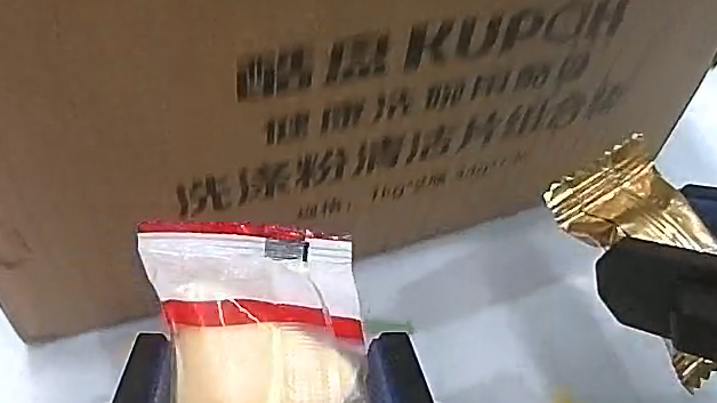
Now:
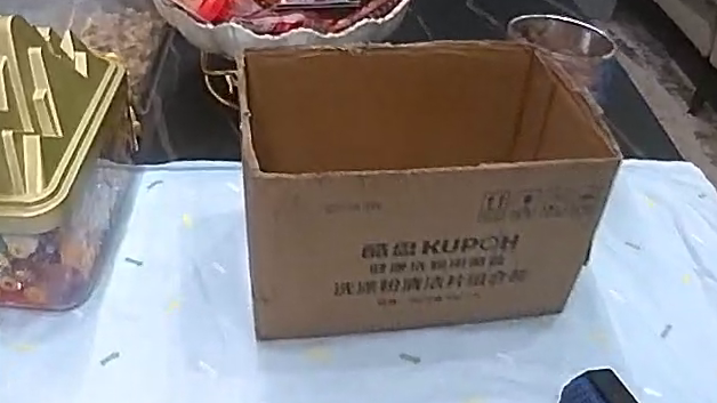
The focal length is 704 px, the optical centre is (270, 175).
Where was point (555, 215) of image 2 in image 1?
out of view
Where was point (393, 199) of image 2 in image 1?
out of view
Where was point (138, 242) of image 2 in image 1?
out of view
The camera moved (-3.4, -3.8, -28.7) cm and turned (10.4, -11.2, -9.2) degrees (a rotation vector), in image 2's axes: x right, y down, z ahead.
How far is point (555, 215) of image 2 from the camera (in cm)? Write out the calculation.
In image 1: out of view, so can't triangulate
Depth ≈ 41.8 cm
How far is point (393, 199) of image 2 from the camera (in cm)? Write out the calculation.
In image 1: out of view, so can't triangulate
Depth ≈ 40.1 cm
